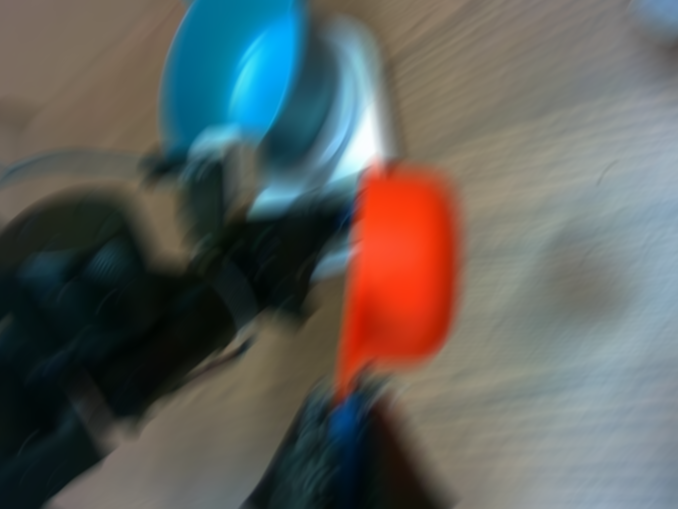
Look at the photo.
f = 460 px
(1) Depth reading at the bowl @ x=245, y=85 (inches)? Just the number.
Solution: 17.0
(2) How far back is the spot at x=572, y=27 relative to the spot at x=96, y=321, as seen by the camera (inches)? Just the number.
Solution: 2.9
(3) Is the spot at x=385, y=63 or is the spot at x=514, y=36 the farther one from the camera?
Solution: spot at x=385, y=63
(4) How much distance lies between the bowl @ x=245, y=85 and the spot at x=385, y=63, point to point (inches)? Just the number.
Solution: 5.2
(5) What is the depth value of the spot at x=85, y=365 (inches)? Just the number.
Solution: 9.2
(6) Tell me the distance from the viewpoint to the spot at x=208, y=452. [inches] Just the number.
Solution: 19.4
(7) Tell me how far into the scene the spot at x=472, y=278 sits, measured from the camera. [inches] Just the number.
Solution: 12.7
